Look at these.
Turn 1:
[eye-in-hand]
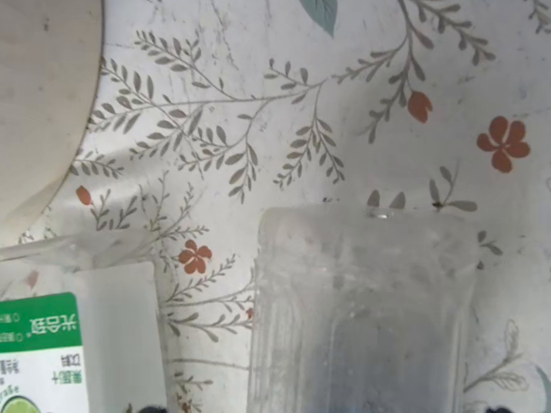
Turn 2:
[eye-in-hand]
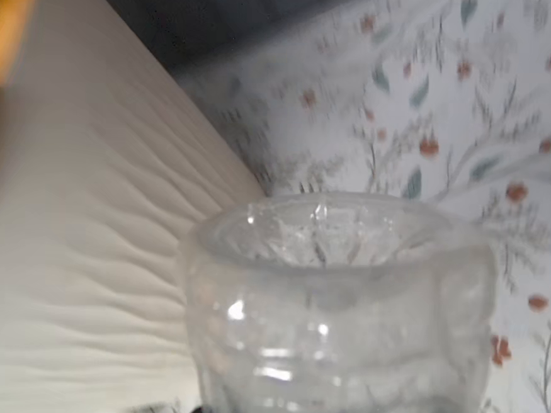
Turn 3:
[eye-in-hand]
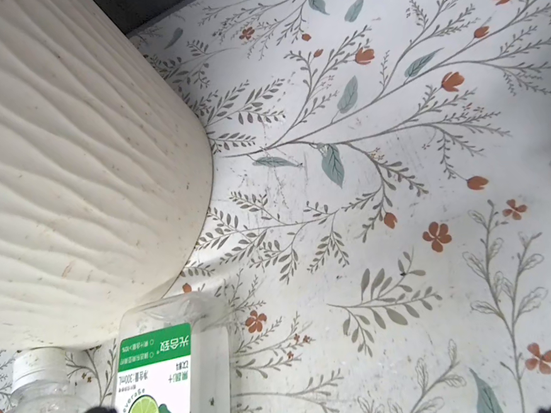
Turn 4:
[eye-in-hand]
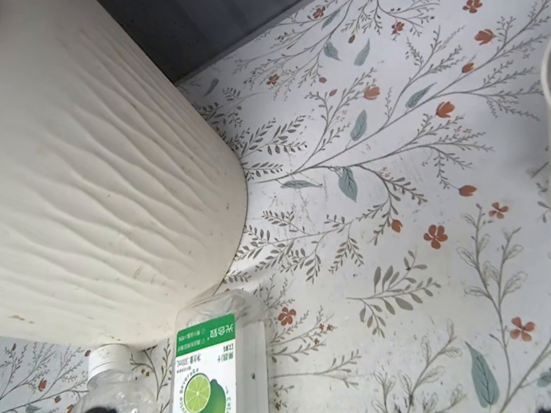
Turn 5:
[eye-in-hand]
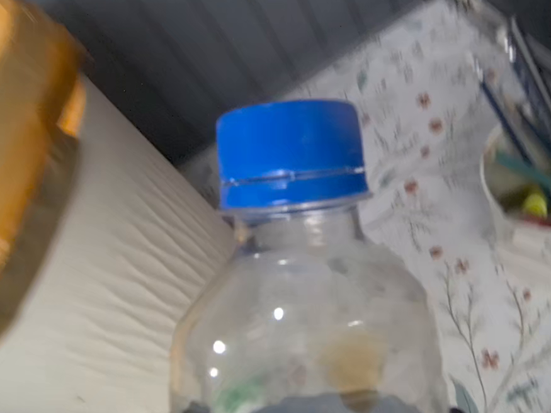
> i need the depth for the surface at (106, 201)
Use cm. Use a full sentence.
The z-distance from the camera to the surface at (106, 201) is 29.9 cm.
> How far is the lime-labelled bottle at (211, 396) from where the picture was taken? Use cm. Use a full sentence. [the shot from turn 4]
The estimated depth of the lime-labelled bottle at (211, 396) from the camera is 29.6 cm.
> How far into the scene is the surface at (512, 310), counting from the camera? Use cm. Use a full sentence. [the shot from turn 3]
Relative to the camera, the surface at (512, 310) sits at a depth of 21.3 cm.
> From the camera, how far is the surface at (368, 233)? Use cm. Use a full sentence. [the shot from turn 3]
Measured from the camera, the surface at (368, 233) is 26.8 cm away.
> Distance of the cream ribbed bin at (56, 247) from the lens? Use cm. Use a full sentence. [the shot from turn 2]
The depth of the cream ribbed bin at (56, 247) is 17.6 cm.
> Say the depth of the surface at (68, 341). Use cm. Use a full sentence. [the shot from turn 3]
Seen from the camera, the surface at (68, 341) lies at a depth of 31.1 cm.
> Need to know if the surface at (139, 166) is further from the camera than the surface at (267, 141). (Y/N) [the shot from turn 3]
N
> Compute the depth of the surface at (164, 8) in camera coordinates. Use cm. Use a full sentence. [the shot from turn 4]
The distance between the lens and the surface at (164, 8) is 52.2 cm.
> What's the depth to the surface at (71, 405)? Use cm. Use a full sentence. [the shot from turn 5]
The z-distance from the camera to the surface at (71, 405) is 34.5 cm.
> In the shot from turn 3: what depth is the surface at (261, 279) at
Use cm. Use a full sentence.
The surface at (261, 279) lies at roughly 29.4 cm from the camera.
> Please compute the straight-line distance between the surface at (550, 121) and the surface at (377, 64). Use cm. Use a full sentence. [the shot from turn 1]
From the surface at (550, 121) to the surface at (377, 64) it is 6.2 cm.
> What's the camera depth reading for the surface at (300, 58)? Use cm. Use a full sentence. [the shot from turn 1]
The z-distance from the camera to the surface at (300, 58) is 16.5 cm.
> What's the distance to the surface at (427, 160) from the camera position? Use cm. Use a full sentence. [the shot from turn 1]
The depth of the surface at (427, 160) is 14.6 cm.
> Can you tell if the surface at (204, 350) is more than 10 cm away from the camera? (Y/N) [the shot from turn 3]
Y
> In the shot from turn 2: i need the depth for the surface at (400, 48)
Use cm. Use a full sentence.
Seen from the camera, the surface at (400, 48) lies at a depth of 37.7 cm.
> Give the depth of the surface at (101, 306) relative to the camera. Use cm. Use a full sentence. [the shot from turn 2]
The surface at (101, 306) appears at a camera distance of 20.6 cm.
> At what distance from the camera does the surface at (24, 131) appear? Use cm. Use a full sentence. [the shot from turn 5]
The depth at the surface at (24, 131) is 24.9 cm.
